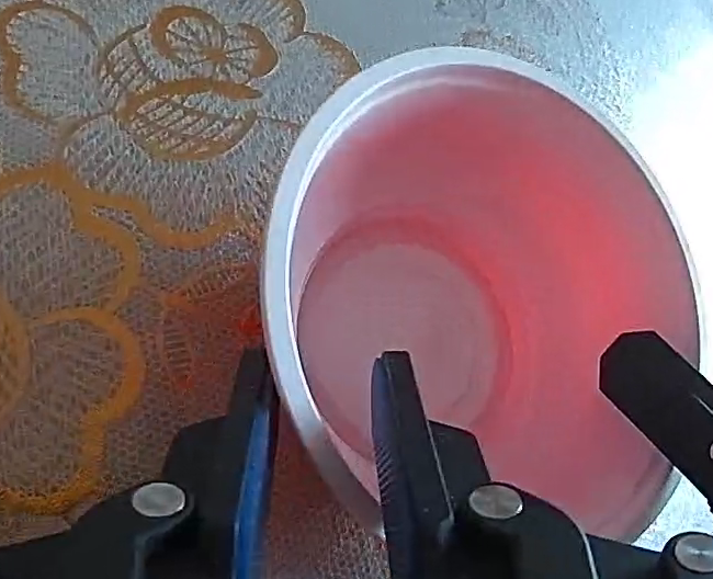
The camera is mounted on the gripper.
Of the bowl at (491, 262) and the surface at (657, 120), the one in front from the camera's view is the bowl at (491, 262).
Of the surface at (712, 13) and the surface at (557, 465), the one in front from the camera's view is the surface at (557, 465).
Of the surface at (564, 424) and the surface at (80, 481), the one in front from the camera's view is the surface at (80, 481).
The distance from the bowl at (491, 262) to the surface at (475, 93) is 4.9 cm.
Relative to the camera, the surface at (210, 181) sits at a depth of 17.6 cm.
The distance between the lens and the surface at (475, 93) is 15.9 cm.
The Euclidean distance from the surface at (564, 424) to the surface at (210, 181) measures 11.4 cm.
